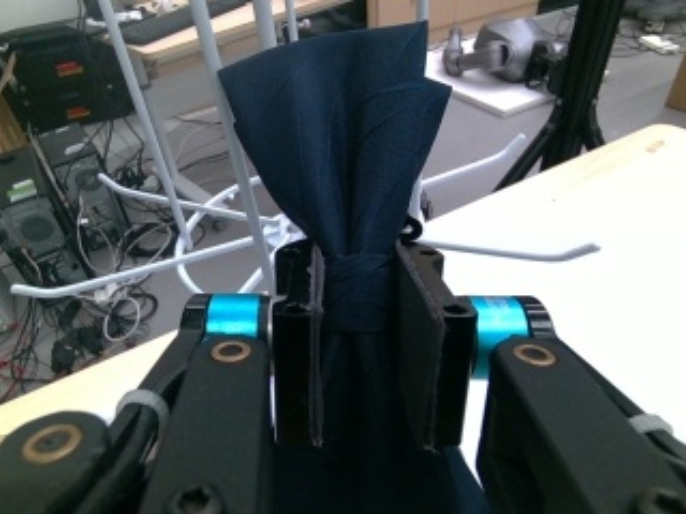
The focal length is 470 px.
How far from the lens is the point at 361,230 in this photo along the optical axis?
10.5 cm

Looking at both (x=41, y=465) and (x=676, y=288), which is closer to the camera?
(x=41, y=465)

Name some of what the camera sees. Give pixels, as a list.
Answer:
- navy tie (344,161)
- prong (517,253)

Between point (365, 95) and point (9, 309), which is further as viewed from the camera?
point (9, 309)

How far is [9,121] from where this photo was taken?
199.6cm

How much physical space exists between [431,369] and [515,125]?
2.224 meters

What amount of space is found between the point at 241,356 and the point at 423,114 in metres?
0.067

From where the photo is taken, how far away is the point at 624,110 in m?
2.118

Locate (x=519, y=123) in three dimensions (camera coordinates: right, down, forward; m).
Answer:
(0.774, -0.590, 2.098)

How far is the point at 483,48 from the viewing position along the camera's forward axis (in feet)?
7.456

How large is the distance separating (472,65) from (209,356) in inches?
101.09

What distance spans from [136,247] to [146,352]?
124.6 centimetres

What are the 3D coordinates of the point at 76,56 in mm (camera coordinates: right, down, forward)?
(-1305, -982, 2175)

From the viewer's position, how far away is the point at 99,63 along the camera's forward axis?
2238 mm

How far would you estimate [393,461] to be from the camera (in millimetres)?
95

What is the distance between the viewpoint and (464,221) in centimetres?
53.0

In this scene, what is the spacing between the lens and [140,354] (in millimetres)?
424

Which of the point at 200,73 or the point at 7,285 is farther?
the point at 200,73
